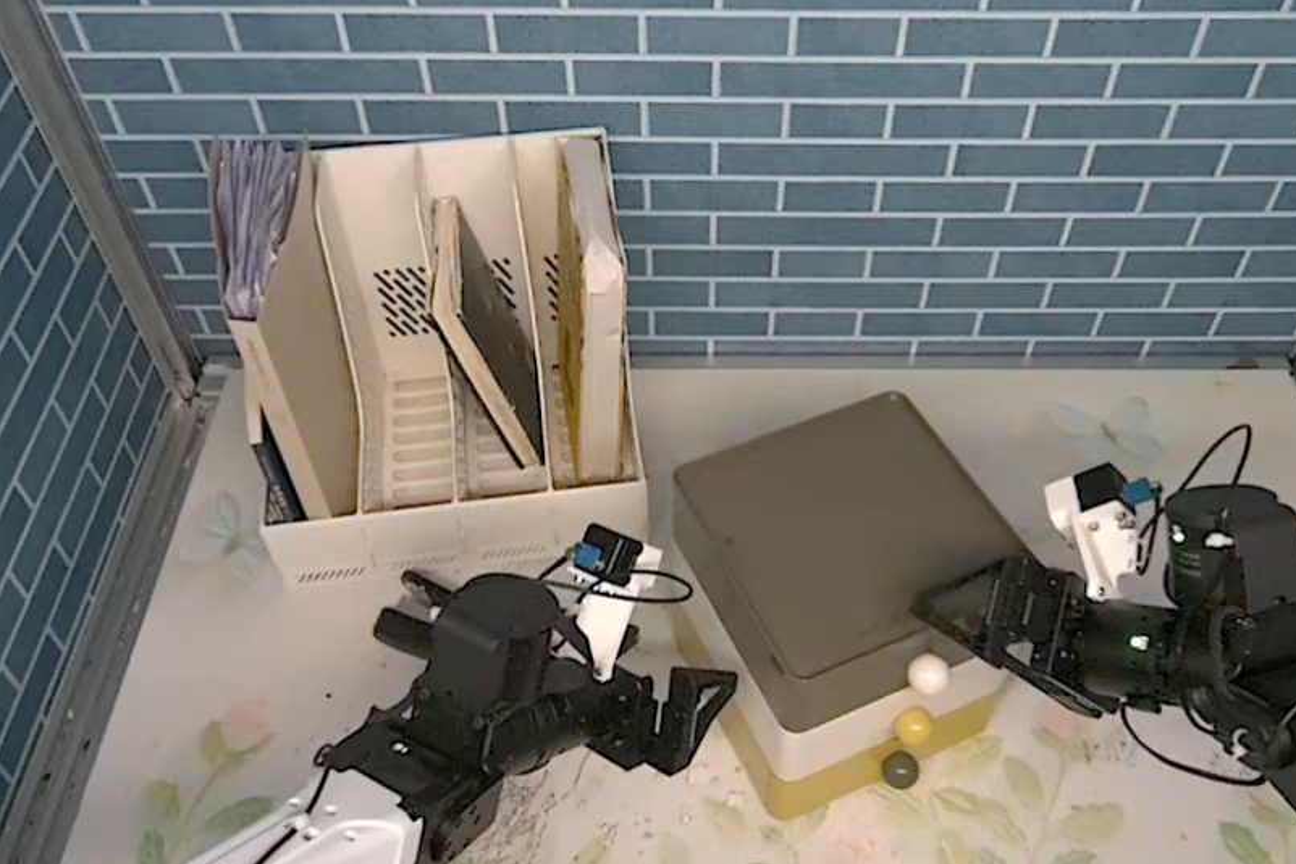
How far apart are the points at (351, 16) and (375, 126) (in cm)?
10.3
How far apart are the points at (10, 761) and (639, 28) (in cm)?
79.6
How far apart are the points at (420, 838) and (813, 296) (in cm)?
74.6
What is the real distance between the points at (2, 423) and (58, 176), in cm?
23.9
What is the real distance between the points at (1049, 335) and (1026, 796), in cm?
51.7
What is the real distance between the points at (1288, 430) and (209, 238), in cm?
102.6
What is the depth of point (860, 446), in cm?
89.7
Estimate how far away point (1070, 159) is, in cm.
108.2
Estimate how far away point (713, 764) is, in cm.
95.5
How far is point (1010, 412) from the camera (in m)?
1.205
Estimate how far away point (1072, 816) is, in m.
0.931
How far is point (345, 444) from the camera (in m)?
1.052
